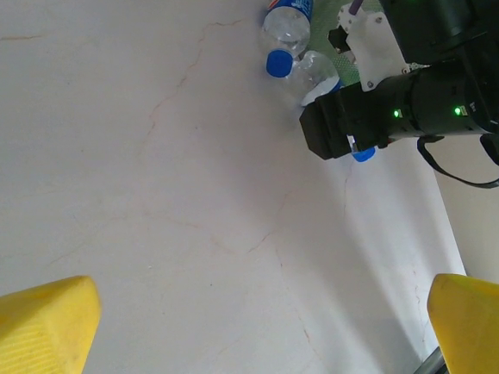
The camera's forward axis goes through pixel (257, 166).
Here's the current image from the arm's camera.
### How would the fingertips need to move, in cm along the camera axes x right, y down, z forward, to reach the bottle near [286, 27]? Give x, y, z.
[3.3, -20.2, 31.1]

